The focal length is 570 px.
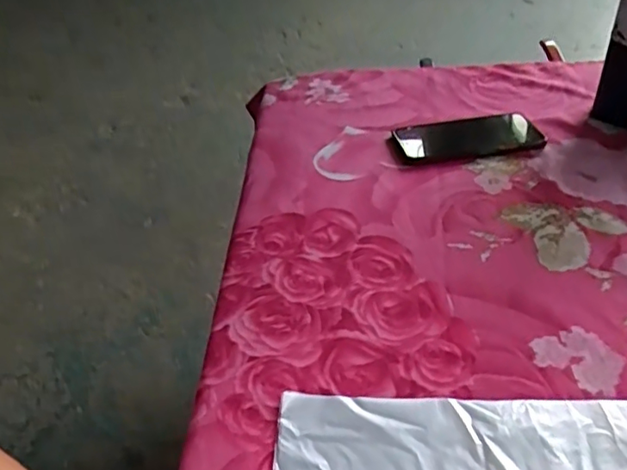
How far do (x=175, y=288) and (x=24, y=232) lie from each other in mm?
427

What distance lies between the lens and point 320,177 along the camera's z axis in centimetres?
61.3

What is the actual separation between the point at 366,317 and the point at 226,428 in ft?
0.457

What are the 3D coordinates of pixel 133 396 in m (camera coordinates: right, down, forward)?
(-0.353, 0.316, 1.107)

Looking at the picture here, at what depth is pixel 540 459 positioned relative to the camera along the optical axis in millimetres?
357

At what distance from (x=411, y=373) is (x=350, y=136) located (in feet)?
1.099

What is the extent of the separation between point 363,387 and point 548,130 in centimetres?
40.6

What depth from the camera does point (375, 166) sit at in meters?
0.610

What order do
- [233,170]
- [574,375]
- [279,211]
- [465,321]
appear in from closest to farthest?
[574,375], [465,321], [279,211], [233,170]

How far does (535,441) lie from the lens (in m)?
0.366

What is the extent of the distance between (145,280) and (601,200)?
1.055 m

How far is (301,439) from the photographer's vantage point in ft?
1.233

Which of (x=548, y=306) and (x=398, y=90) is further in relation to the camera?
(x=398, y=90)

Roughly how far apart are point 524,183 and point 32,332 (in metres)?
1.005

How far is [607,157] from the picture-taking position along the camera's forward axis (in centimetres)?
60.2

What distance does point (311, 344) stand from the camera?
0.439 meters

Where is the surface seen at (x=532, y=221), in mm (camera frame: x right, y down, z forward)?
(205, -13, 530)

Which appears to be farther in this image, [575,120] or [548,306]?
[575,120]

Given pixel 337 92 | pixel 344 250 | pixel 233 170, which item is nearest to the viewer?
pixel 344 250

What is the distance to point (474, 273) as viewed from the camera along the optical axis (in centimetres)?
48.9

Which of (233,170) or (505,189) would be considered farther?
(233,170)

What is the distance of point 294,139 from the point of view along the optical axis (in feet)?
2.164

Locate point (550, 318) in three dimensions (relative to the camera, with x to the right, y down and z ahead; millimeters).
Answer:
(185, 65, 440)
